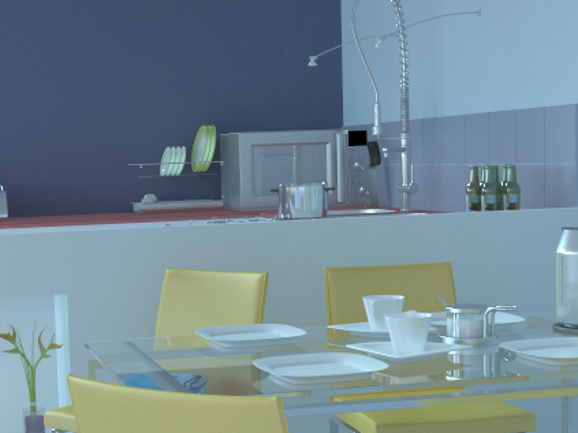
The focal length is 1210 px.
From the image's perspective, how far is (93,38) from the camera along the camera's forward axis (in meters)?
5.58

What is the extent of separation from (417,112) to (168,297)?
7.02 feet

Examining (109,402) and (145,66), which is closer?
(109,402)

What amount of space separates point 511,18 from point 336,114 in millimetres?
1733

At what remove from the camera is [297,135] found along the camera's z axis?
5.50 meters

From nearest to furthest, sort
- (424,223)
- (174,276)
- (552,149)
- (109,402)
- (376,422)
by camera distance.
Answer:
(109,402) → (376,422) → (174,276) → (424,223) → (552,149)

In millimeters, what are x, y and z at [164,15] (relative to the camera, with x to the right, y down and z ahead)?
(-582, -937, 5679)

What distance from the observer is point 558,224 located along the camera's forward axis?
3849 mm

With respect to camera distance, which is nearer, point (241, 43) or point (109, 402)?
point (109, 402)

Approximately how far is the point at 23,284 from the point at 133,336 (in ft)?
1.15

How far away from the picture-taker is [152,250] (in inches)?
137

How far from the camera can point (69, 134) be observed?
18.3 ft

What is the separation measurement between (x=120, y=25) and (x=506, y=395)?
12.4 feet

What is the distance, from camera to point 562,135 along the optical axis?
398 cm

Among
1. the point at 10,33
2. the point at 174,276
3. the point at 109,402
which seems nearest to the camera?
the point at 109,402

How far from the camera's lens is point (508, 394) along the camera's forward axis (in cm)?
224

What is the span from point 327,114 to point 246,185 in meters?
0.71

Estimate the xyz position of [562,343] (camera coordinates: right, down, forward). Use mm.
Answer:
(538, 254, 2473)

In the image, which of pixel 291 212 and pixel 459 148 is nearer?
pixel 291 212

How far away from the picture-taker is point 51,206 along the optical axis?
556 centimetres

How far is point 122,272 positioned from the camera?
3.45 m

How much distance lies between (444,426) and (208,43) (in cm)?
330

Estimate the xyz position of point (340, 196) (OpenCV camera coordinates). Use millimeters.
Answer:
(230, -91, 5553)
